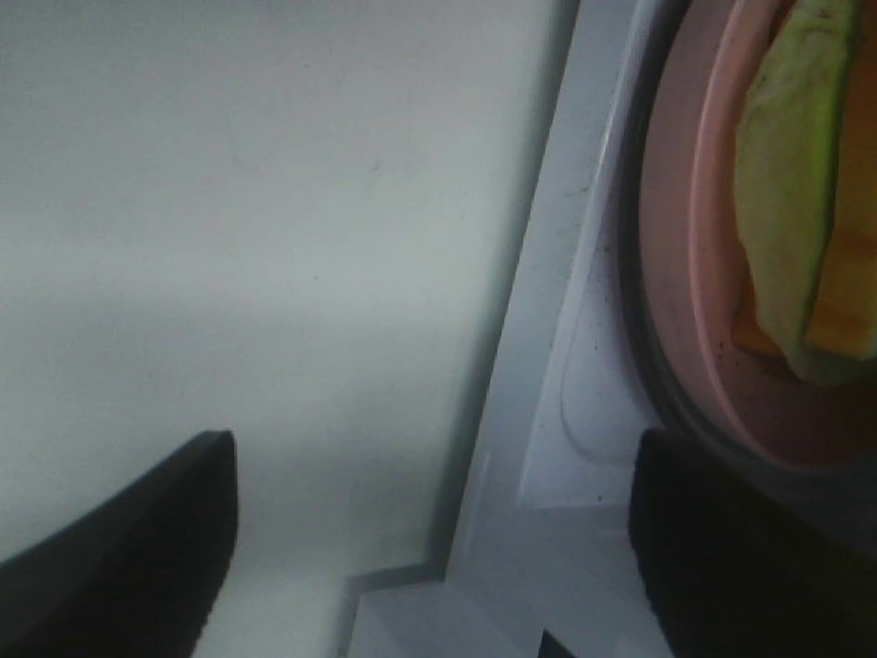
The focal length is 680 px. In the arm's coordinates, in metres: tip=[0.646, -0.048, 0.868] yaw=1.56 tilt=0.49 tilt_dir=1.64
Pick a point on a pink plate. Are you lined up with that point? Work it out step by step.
Pink plate: pixel (802, 425)
Spot straight below the gripper: (255, 294)
Offset right in the image ≈ 0.182 m
Offset up in the image ≈ -0.056 m
Image right, in the arm's axes = (cos(yaw), sin(yaw)) = (cos(1.56), sin(1.56)) = (0.011, 1.000)
Image up, in the arm's axes = (-sin(yaw), cos(yaw)) = (-1.000, 0.011)
Move = offset right · image right + offset up · image up = 0.182 · (0.011, 1.000) + (-0.056) · (-1.000, 0.011) = (0.058, 0.181) m
Goal = tip + move = (0.646, -0.048) + (0.058, 0.181) = (0.704, 0.133) m
Length of the move = √(0.058² + 0.181²) = 0.190 m
Lined up (within 0.02 m)? 0.190 ≥ 0.02, so no
